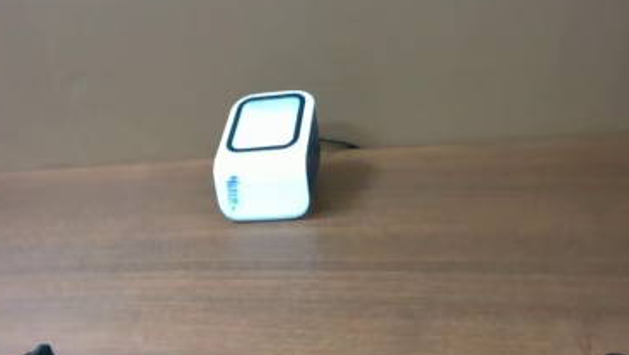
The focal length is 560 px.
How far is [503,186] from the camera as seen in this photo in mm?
514

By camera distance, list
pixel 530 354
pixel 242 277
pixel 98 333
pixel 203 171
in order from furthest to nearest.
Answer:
pixel 203 171
pixel 242 277
pixel 98 333
pixel 530 354

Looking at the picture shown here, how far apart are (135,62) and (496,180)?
1.397 feet

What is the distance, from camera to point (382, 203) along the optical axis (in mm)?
521

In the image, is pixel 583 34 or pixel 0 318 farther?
pixel 583 34

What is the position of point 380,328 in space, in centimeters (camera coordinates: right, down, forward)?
(4.5, 10.2, 37.2)

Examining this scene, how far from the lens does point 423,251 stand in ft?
1.45

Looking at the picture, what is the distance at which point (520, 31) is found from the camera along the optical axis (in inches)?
21.51

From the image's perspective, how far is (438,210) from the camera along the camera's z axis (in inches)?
19.50

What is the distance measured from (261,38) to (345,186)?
188 millimetres

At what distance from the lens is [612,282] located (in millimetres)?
373

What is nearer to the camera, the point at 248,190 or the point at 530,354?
the point at 530,354

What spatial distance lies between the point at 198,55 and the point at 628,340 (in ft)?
1.64

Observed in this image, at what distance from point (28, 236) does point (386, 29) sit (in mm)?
432

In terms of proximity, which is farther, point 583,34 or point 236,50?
point 236,50

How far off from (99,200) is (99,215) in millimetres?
42

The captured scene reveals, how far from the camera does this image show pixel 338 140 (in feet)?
2.12

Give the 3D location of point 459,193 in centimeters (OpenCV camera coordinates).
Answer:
(13.6, 1.5, 51.4)

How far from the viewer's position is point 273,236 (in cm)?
50.2

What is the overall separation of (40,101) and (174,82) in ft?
0.62

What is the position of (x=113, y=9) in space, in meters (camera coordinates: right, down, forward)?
(-0.226, -0.189, 0.624)

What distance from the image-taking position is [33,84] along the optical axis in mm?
693

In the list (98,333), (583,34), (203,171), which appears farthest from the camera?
(203,171)
